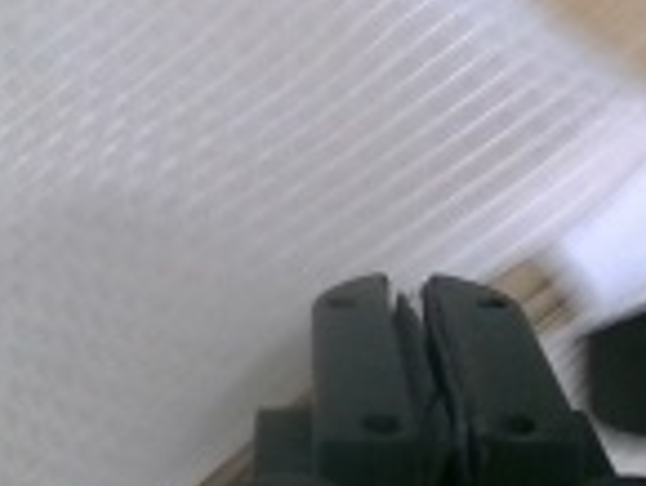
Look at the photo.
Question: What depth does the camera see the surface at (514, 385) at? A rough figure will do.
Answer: approx. 8 cm

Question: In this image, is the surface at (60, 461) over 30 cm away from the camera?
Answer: no

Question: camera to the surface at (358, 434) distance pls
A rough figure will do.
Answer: approx. 8 cm

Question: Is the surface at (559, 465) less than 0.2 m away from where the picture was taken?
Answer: yes

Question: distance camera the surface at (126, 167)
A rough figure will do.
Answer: approx. 16 cm

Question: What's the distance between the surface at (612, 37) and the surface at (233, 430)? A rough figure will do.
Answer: approx. 18 cm

